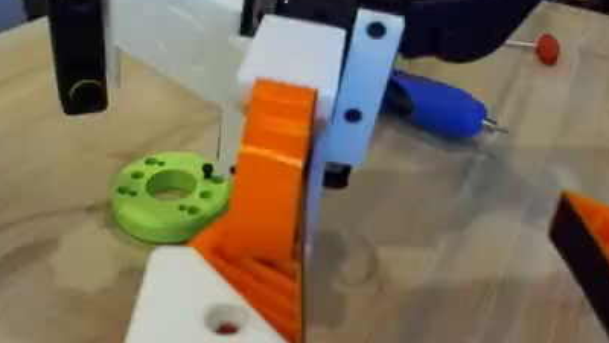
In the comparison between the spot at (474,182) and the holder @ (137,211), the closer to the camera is the holder @ (137,211).
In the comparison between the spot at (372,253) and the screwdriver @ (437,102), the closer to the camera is the spot at (372,253).
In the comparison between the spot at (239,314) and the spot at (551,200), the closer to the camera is the spot at (239,314).
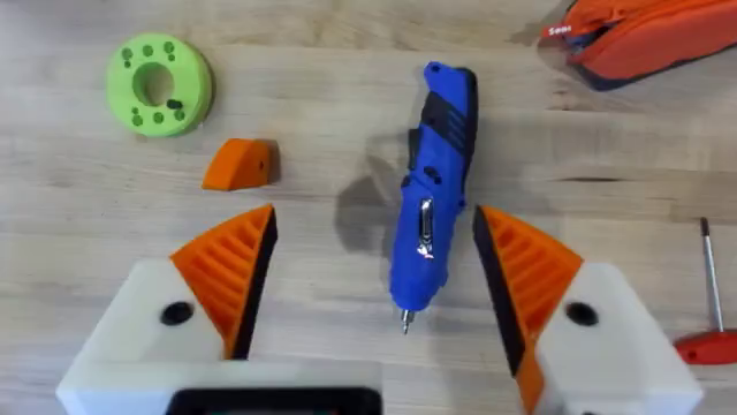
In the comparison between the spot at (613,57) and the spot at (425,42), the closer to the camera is the spot at (613,57).
